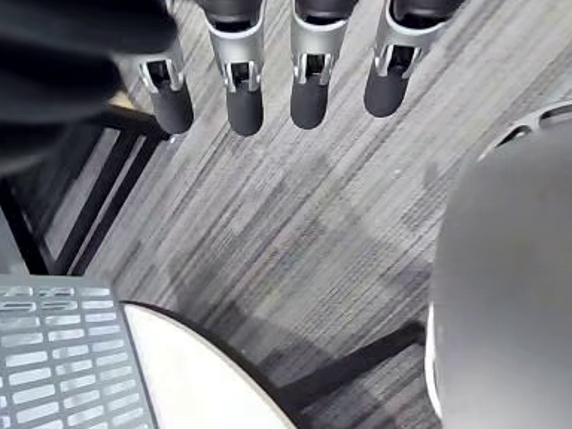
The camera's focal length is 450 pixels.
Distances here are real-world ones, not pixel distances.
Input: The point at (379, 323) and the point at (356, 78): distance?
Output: 0.373 m
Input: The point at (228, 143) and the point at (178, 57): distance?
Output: 0.700 m
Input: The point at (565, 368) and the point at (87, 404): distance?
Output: 0.400 m
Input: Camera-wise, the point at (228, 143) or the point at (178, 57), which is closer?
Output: the point at (178, 57)
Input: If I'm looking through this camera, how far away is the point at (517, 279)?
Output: 0.146 m
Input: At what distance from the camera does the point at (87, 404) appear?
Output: 0.401 m
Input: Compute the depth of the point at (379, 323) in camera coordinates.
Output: 0.686 m
